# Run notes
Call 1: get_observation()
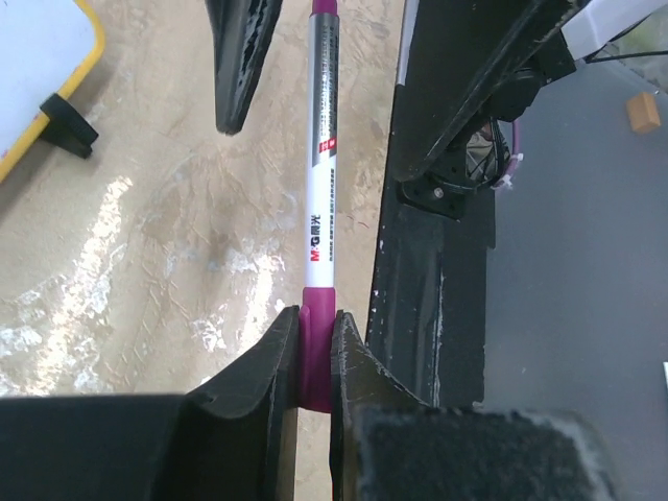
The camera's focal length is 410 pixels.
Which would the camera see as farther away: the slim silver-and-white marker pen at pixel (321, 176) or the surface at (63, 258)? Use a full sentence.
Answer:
Of the slim silver-and-white marker pen at pixel (321, 176) and the surface at (63, 258), the one sitting further away is the surface at (63, 258).
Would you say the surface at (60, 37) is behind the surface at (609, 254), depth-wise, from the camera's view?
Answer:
No.
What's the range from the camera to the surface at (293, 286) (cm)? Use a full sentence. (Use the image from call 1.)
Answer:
The distance from the camera to the surface at (293, 286) is 29.8 centimetres.
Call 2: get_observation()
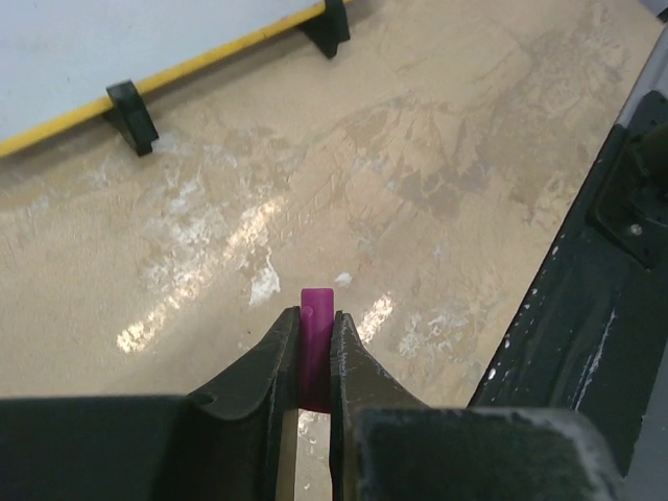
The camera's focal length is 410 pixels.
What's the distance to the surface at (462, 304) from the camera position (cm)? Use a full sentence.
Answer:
The camera sees the surface at (462, 304) at a depth of 26.8 centimetres.
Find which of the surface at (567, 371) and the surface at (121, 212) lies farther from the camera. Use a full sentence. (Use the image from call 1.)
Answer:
Of the surface at (567, 371) and the surface at (121, 212), the more remote from the camera is the surface at (567, 371).
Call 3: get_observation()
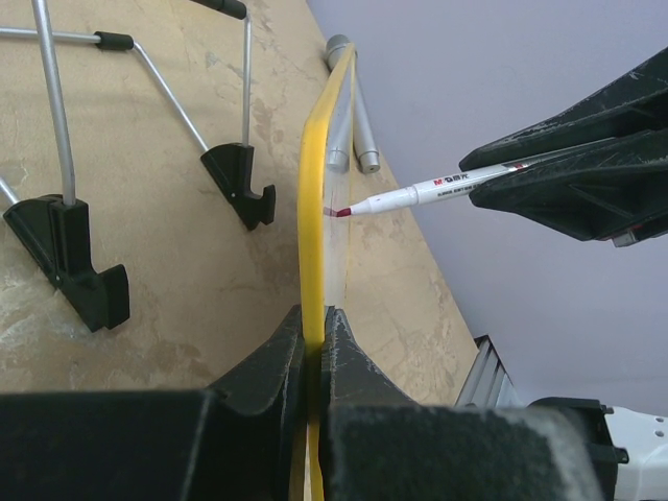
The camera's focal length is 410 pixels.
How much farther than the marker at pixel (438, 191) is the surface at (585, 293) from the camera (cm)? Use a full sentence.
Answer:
The camera's distance to the surface at (585, 293) is greater than its distance to the marker at pixel (438, 191) by 42.9 centimetres.
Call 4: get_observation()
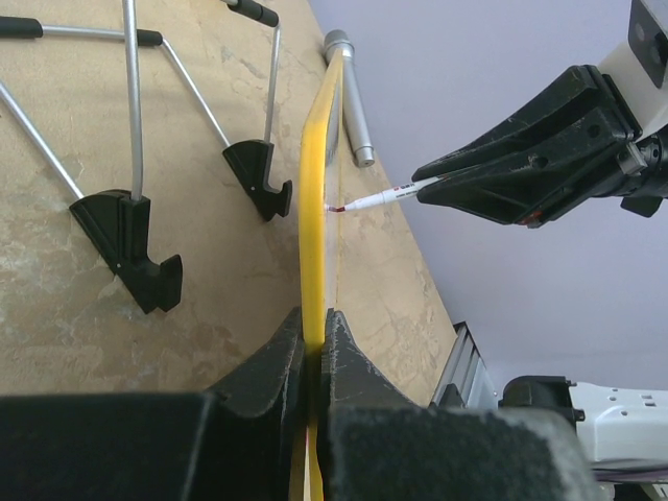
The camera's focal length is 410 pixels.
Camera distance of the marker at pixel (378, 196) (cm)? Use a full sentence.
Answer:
The marker at pixel (378, 196) lies at roughly 29.3 centimetres from the camera.
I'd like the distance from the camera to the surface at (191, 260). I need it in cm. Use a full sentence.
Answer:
In this image, the depth of the surface at (191, 260) is roughly 27.4 centimetres.
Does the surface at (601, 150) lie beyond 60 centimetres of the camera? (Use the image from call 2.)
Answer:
No.
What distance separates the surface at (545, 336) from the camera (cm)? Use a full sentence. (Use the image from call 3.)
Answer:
The distance between the camera and the surface at (545, 336) comes out to 64.2 centimetres.
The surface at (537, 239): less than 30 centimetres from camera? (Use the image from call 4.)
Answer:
No.
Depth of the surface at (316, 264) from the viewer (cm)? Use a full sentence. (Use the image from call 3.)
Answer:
Looking through the camera, the surface at (316, 264) is about 9.8 centimetres away.
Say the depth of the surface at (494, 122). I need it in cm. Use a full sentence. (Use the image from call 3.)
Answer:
The distance between the lens and the surface at (494, 122) is 61.8 centimetres.
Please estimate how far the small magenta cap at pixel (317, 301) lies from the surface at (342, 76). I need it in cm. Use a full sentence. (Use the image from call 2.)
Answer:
The segment joining the small magenta cap at pixel (317, 301) and the surface at (342, 76) has a length of 21.7 centimetres.
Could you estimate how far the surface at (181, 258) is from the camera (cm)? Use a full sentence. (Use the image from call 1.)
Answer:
The range from the camera to the surface at (181, 258) is 26.8 centimetres.
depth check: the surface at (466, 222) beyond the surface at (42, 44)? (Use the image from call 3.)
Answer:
Yes.
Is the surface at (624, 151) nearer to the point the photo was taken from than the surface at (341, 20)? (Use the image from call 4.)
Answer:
Yes.
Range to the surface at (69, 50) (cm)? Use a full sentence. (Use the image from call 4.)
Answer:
The distance from the camera to the surface at (69, 50) is 25.2 centimetres.
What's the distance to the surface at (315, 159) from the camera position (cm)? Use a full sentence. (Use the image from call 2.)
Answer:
From where the picture was taken, the surface at (315, 159) is about 26.5 centimetres away.
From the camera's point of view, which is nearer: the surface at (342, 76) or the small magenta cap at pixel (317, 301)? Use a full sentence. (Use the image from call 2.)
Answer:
Of the surface at (342, 76) and the small magenta cap at pixel (317, 301), the lower depth value goes to the small magenta cap at pixel (317, 301).
